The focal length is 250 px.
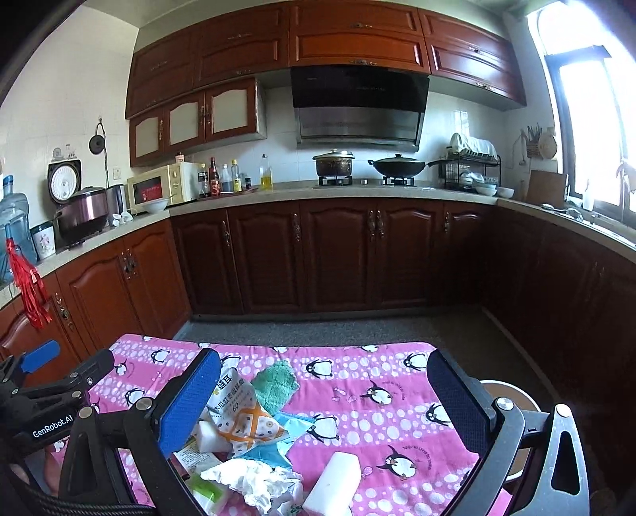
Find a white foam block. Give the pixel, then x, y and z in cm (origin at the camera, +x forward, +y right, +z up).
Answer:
(334,486), at (19.5, 1.5, -21.8)

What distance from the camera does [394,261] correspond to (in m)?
1.35

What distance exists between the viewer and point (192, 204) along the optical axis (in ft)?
3.96

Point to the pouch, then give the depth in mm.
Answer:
(238,412), 275 mm

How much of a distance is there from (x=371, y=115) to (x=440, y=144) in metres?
0.60

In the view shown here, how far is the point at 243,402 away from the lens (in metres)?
0.28

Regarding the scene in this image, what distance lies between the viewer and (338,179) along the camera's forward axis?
1.41 metres

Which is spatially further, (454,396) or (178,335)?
(178,335)

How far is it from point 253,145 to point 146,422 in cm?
189.1

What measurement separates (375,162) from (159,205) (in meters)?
1.36

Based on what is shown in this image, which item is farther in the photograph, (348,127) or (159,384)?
(348,127)

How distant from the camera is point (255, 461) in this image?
230mm

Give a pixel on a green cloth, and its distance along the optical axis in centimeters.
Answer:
(276, 383), 33.0 centimeters

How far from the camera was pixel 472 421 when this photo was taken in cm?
6.4

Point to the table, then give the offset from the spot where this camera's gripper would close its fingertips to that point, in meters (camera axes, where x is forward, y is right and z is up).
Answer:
(357,357), offset (0.346, 0.075, -0.114)

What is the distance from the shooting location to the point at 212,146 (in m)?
1.45

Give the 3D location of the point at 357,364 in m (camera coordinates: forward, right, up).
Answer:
(0.458, 0.074, -0.160)

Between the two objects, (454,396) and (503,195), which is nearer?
(454,396)

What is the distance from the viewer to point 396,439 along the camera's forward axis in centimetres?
29.5

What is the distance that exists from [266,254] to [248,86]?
1132 mm

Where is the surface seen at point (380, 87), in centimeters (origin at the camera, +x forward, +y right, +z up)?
(115.5, 38.1, 124.1)
